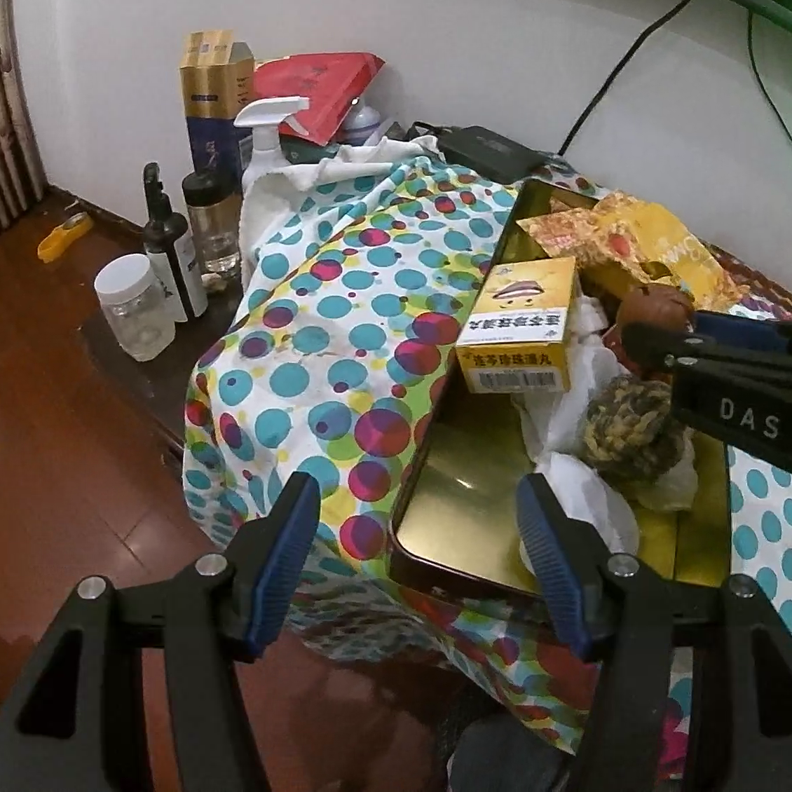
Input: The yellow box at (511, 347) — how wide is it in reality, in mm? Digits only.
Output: 50
